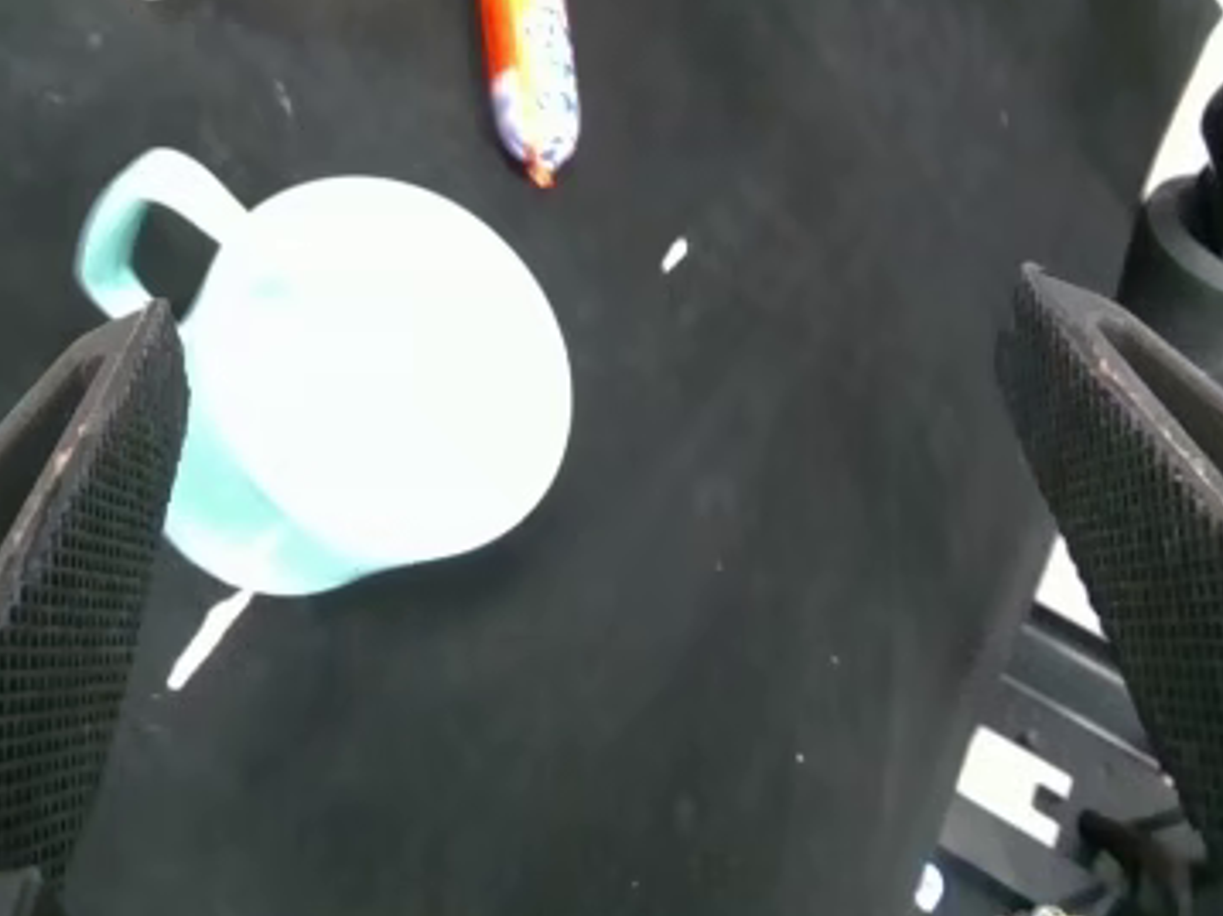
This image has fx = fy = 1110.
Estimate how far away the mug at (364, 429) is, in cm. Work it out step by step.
Physical span ~ 7.6 cm
Opposite edges: (282, 193), (411, 564)
Span in the image = sqrt((411 - 282)**2 + (564 - 193)**2) = 393 px
Depth = focal length * physical span / span in the image = 1110 * 7.6 / 393 = 21.5 cm
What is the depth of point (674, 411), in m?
0.37
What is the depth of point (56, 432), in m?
0.10
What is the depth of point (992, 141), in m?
0.51
